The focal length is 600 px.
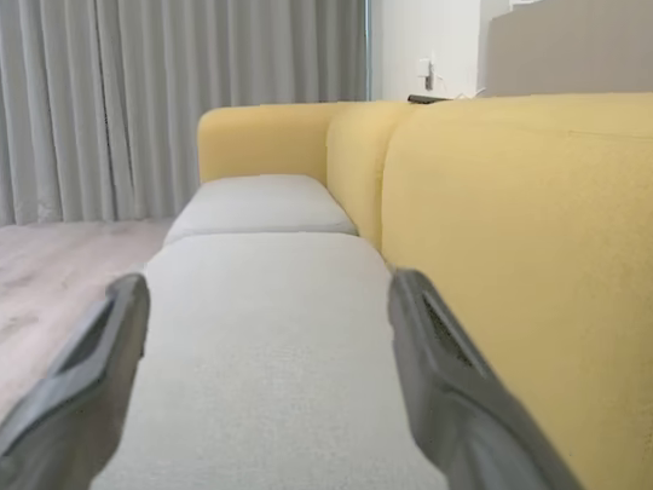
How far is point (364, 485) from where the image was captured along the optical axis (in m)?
0.544

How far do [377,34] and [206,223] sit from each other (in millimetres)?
1900

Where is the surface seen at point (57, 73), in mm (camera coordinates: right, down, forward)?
(-1593, -1020, 3378)

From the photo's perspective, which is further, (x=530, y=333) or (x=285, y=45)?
(x=285, y=45)

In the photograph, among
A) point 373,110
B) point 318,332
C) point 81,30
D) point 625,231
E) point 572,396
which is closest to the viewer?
point 625,231

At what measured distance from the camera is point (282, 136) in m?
2.713

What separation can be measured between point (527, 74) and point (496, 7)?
34.6 cm

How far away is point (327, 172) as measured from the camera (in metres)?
2.696

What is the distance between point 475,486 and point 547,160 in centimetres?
65.5

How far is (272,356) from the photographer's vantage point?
75.8cm

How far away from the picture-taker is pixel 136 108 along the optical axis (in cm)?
346.6

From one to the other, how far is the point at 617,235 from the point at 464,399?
50.1 centimetres

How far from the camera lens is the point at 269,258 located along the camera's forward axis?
1246 mm

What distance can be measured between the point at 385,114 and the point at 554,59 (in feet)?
1.627

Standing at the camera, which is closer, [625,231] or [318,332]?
[625,231]

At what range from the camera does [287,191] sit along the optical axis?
2.156 metres

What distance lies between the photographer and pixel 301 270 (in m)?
1.155

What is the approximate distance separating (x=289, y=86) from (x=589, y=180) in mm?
3098

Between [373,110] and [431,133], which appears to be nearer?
[431,133]

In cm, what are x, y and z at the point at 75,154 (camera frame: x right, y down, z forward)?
(-152.5, -55.2, 348.4)

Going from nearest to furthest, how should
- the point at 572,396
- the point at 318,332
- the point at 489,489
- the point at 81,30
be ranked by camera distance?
the point at 489,489 < the point at 572,396 < the point at 318,332 < the point at 81,30

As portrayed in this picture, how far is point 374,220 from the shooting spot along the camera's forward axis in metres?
1.623

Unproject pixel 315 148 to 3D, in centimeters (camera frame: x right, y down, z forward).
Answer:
(-5.5, -43.5, 269.7)
